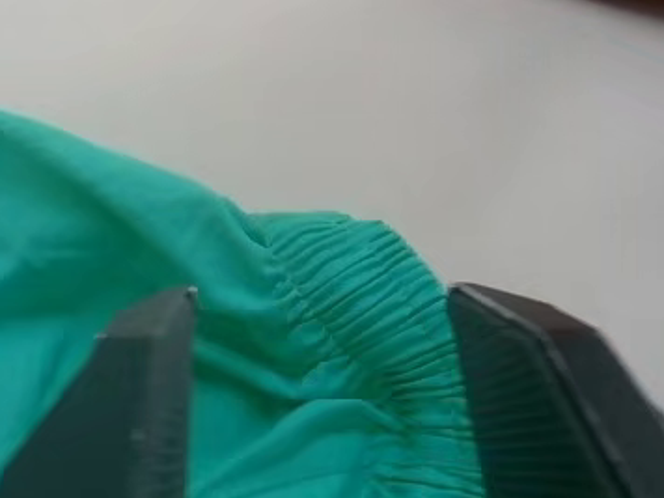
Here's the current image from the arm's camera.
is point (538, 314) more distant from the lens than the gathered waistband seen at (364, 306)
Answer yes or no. No.
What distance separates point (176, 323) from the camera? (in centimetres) 8.1 centimetres.
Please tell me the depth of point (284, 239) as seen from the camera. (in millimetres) 124 millimetres.
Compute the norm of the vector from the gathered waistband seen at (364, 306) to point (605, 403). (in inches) 2.2 inches.
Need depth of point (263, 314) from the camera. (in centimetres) 12.2 centimetres.
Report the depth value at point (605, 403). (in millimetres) 69 millimetres.
